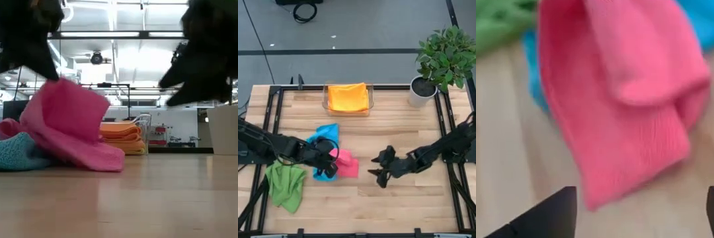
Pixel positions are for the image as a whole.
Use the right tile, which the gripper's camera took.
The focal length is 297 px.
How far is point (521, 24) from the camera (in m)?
0.364
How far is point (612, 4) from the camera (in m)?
0.218
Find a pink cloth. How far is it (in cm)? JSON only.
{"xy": [621, 81], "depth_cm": 20.6}
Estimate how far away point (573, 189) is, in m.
0.102
